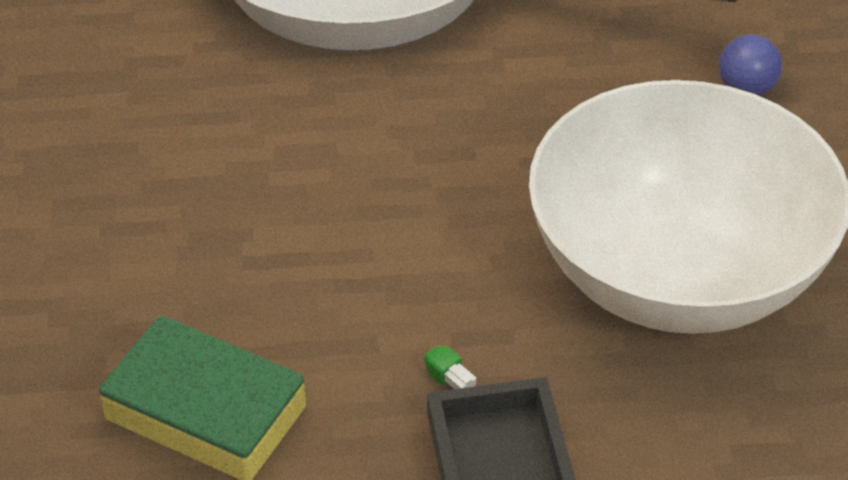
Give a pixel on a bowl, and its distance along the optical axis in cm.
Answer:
(688,204), 121.7 cm

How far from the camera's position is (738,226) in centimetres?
120.4

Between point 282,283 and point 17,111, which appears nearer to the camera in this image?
point 282,283

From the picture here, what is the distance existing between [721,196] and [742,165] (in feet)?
0.079

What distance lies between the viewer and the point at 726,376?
112.8 cm

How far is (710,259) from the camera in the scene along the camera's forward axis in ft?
3.901

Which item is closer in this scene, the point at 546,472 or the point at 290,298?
the point at 546,472

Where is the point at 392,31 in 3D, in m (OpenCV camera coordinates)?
(-0.022, -0.146, 1.312)

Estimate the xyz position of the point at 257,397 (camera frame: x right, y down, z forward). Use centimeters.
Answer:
(-9.6, 9.1, 108.2)

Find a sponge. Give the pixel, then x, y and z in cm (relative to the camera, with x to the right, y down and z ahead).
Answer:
(203,397), at (-12.7, 9.1, 108.2)

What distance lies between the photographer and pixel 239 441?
106.0cm

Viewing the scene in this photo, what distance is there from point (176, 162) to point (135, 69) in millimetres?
101

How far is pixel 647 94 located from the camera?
1.201 m

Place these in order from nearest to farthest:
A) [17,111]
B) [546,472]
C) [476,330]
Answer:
1. [546,472]
2. [476,330]
3. [17,111]

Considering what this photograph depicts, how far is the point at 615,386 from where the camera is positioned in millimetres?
1123

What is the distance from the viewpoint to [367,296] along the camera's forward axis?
3.851 ft

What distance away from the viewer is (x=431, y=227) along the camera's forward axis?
1215 millimetres

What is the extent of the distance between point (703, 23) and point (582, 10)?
0.088 meters

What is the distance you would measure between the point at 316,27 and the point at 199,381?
316 millimetres
